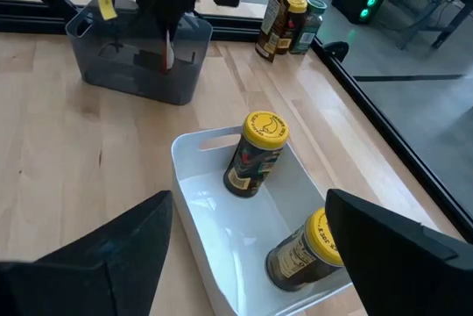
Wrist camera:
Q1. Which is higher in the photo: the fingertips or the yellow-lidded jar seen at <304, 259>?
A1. In the photo, the fingertips appear higher than the yellow-lidded jar seen at <304, 259>.

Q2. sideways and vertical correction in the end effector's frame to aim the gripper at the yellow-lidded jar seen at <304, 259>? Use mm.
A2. Move the gripper 65 mm to the right and 117 mm down.

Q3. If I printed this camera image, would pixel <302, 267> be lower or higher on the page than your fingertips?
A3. In the camera image, pixel <302, 267> appears lower than the fingertips.

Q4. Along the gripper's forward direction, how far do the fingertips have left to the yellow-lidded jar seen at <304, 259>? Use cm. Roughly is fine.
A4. About 11 cm, forward only.

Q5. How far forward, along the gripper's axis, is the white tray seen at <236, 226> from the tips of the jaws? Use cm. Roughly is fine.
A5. Roughly 19 cm.

